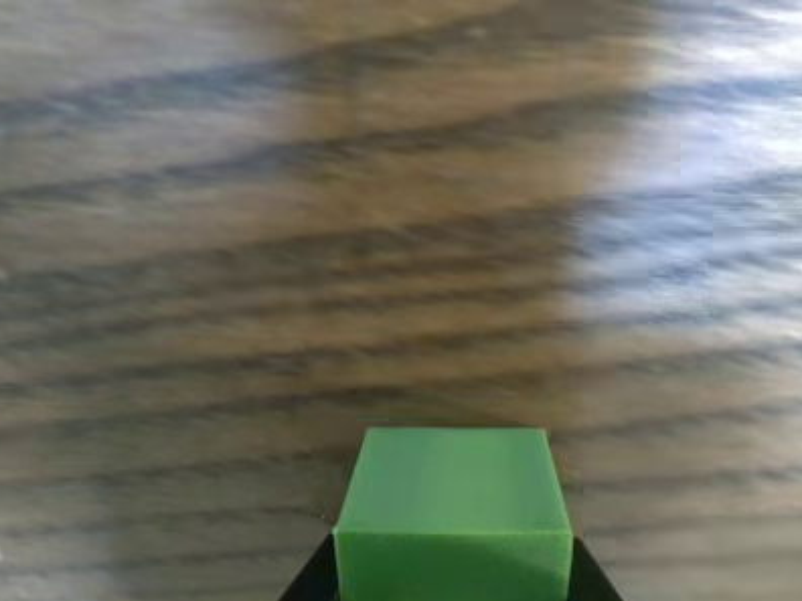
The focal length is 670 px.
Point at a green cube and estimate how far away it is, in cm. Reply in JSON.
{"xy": [450, 533], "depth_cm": 7.2}
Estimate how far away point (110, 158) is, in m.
0.085
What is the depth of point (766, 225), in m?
0.088
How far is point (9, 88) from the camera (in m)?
0.082
